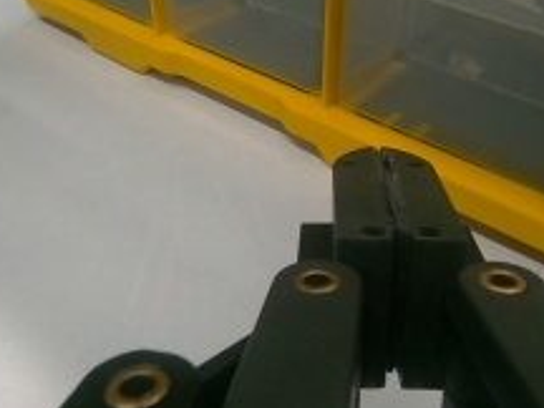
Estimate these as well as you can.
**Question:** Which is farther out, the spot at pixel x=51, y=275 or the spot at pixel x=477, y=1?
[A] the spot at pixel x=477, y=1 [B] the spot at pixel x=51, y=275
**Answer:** B

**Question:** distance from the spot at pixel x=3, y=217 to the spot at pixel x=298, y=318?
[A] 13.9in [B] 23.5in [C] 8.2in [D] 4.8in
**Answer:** C

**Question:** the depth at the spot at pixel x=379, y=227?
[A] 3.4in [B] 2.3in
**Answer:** A

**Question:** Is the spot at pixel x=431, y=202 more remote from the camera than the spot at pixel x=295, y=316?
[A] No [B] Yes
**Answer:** B

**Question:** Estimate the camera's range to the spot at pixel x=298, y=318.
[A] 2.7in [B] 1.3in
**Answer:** A

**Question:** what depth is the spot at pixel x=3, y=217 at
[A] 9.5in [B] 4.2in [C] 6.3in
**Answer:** A

